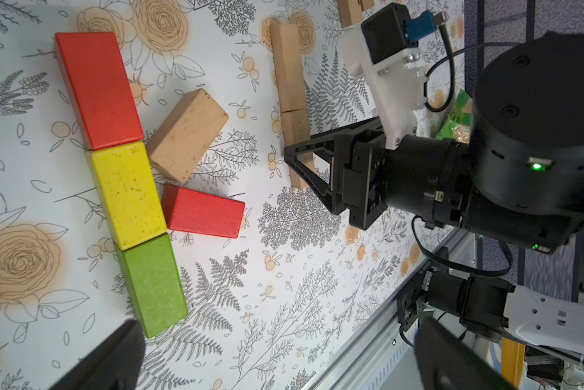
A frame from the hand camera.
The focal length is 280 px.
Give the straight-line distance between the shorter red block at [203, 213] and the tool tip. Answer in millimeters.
Looks like 124 millimetres.
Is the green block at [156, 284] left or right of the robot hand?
Should be left.
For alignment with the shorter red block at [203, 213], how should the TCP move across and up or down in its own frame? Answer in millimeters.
The gripper should go 53 millimetres to the left and 29 millimetres down.
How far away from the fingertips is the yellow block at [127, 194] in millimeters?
Distance is 125 millimetres.
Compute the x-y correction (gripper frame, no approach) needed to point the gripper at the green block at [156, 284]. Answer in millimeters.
In the gripper frame, pointing the fingers straight at the green block at [156, 284] calls for a shift of 79 millimetres to the left and 58 millimetres down.
